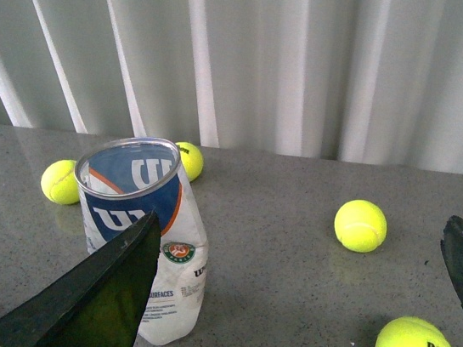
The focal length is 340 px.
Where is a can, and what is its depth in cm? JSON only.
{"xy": [143, 164], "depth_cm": 24.7}
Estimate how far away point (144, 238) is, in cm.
8.9
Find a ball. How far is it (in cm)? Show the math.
Pixel: (358, 223)
Edge pixels: (360, 200), (360, 252)
Span in the image = 252 - 200 = 52 px
True span ~ 6.7 cm
Distance from the camera = focal length * true span / span in the image = 340 * 6.7 / 52 = 43.8 cm
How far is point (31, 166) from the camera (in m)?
0.619
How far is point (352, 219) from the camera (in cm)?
43.3
